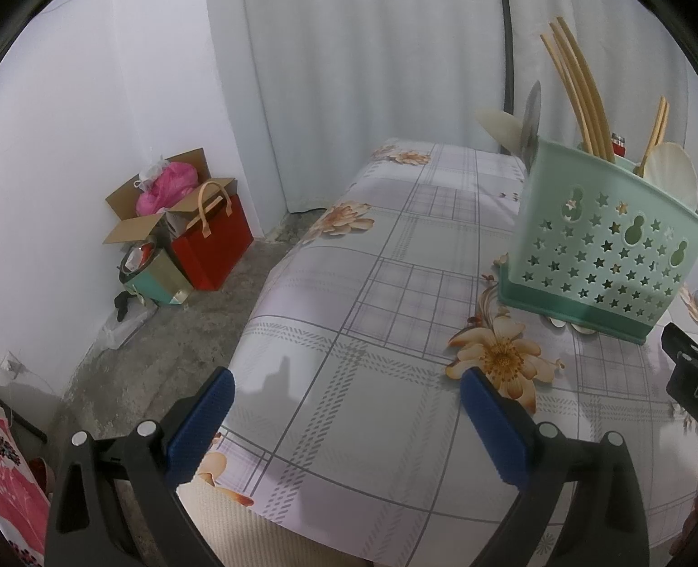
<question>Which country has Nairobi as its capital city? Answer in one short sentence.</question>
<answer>Nairobi is the capital city of Kenya.</answer>
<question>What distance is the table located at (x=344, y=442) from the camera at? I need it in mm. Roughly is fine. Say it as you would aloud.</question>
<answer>one hundred forty-four millimetres</answer>
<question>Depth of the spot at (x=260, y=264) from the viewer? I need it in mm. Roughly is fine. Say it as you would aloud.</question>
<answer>one thousand sixty-seven millimetres</answer>
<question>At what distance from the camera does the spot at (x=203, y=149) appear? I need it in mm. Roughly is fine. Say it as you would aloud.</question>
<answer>nine hundred thirty-three millimetres</answer>
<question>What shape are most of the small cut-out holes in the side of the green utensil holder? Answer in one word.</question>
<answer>Star</answer>
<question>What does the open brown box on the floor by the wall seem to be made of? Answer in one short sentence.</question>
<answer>It seems to be made of cardboard.</answer>
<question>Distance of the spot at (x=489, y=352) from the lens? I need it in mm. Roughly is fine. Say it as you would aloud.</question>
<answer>one hundred eighty-two millimetres</answer>
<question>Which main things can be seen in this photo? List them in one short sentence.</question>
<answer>There is a table with a flowered cloth, a green basket of utensils, a cardboard box, a red bag, a pale curtain and two gripper fingers.</answer>
